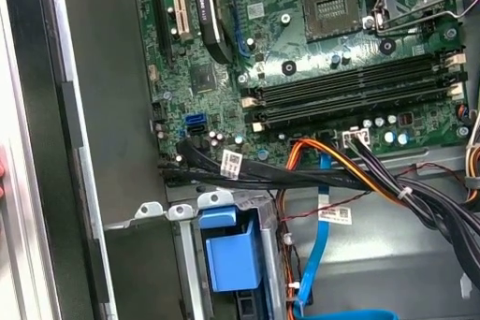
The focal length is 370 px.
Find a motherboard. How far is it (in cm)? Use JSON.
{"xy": [261, 65], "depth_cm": 30.3}
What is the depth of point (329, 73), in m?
0.292
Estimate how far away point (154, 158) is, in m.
0.306
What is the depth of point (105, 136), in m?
0.205
